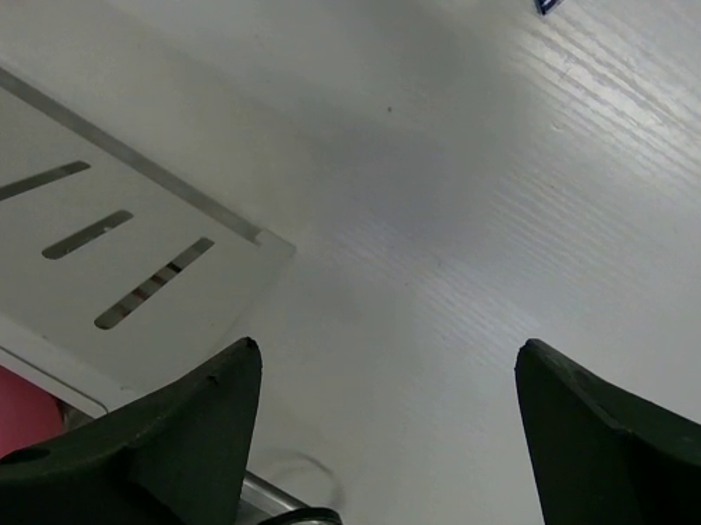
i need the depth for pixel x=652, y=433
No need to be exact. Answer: 8 centimeters
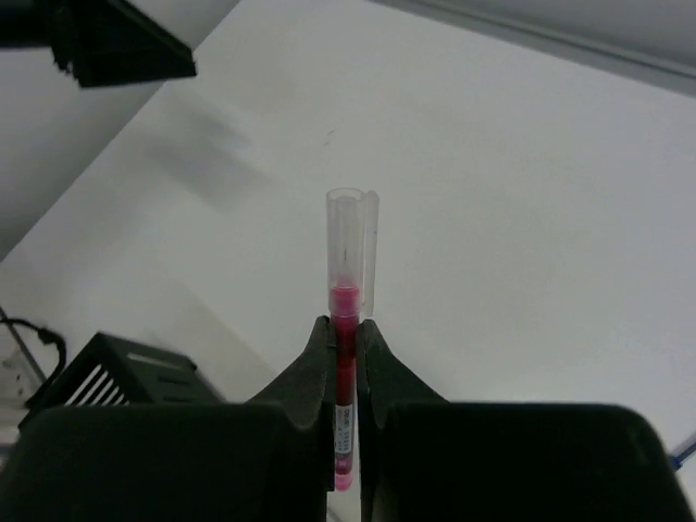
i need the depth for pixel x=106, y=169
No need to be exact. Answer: 67 centimeters
